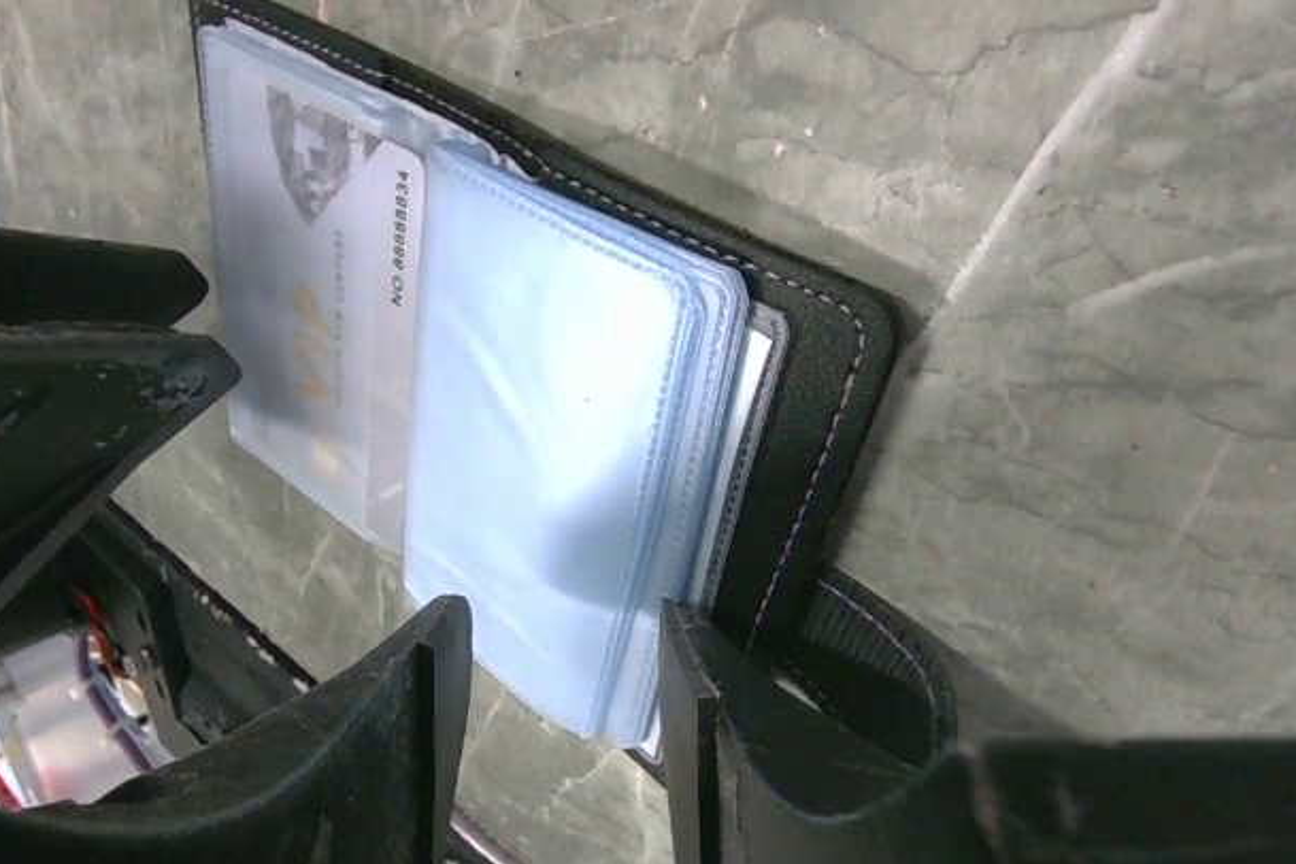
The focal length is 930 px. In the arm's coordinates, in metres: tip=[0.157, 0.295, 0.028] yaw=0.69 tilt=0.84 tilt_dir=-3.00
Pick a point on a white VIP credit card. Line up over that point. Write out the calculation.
White VIP credit card: pixel (316, 181)
Going straight down, the gripper lands at: (601, 601)
Gap right in the image: about -0.068 m
Gap up in the image: about 0.062 m
Image right, in the arm's axes = (cos(yaw), sin(yaw)) = (cos(0.69), sin(0.69)) = (0.771, 0.637)
Image up, in the arm's axes = (-sin(yaw), cos(yaw)) = (-0.637, 0.771)
Move = gap right * image right + gap up * image up = -0.068 * (0.771, 0.637) + 0.062 * (-0.637, 0.771) = (-0.092, 0.004) m
Goal = tip + move = (0.157, 0.295) + (-0.092, 0.004) = (0.065, 0.299) m
Length of the move = sqrt((-0.092)^2 + 0.004^2) = 0.092 m
Already lined up (within 0.02 m)? 0.092 >= 0.02, so no
